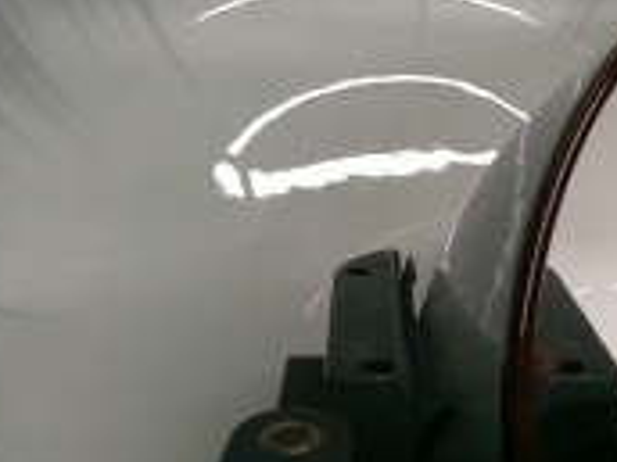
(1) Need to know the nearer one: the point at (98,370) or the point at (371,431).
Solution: point at (371,431)
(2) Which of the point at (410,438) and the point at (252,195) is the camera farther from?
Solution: point at (252,195)
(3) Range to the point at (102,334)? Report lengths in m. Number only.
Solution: 0.121
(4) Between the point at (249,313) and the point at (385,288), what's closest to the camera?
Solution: point at (385,288)
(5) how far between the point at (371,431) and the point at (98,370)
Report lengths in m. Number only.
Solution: 0.057
